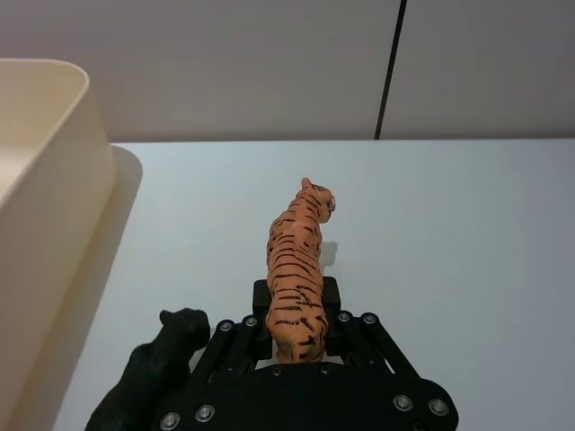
How far back from the lens is the orange striped tiger located at 296,260 (cm)? Reply in plain English.
The estimated depth of the orange striped tiger located at 296,260 from the camera is 15.7 cm.
Between the point at 202,109 and the point at 82,384, which is nearer the lens? Reply in plain English.
Between the point at 202,109 and the point at 82,384, the nearer to the camera turns out to be the point at 82,384.
What's the distance from my viewpoint to the point at 463,373 (cm)? Reply in plain English.
In camera coordinates, the point at 463,373 has a depth of 17.1 cm.
need distance the point at 29,391 to the orange striped tiger located at 296,260
In cm, please. Reply in plain English.
The vector from the point at 29,391 to the orange striped tiger located at 296,260 has a length of 13.9 cm.
Which is nearer in depth, the point at 284,84 or the point at 29,391? Reply in plain English.
Out of the point at 284,84 and the point at 29,391, closest to the camera is the point at 29,391.
Find the depth of the point at 388,359. In cm, please. Reply in plain English.
The point at 388,359 lies at roughly 12.9 cm from the camera.
camera to the point at 139,310 distance pls
In cm, please. Reply in plain English.
Measured from the camera, the point at 139,310 is 19.7 cm away.
Quick check: how far is the point at 463,373 from the point at 388,359 (cm)? Reply in plain English.
Measured in 3D, the distance from the point at 463,373 to the point at 388,359 is 6.9 cm.
